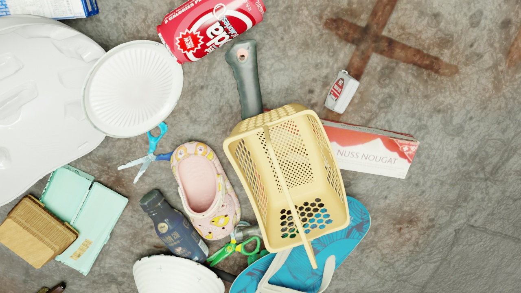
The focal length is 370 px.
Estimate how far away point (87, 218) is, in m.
0.65
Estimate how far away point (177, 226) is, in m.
0.64
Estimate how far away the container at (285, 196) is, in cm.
49.7
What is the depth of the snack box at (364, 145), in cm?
62.3
